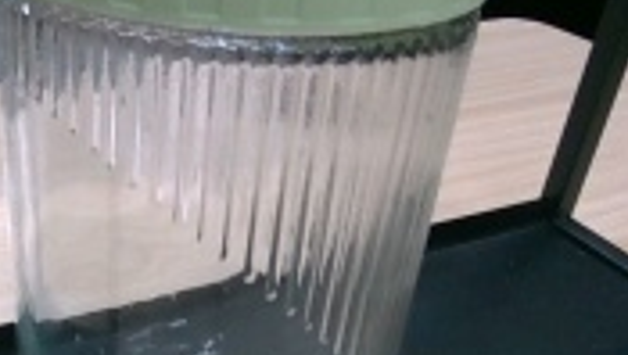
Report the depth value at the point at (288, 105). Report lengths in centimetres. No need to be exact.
10 cm, roughly.
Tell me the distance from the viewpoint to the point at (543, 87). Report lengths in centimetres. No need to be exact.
Roughly 49 cm.
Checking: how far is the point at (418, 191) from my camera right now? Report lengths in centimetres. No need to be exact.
Roughly 13 cm from the viewpoint.
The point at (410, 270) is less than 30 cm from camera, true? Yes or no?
yes
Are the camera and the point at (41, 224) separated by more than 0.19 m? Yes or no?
no
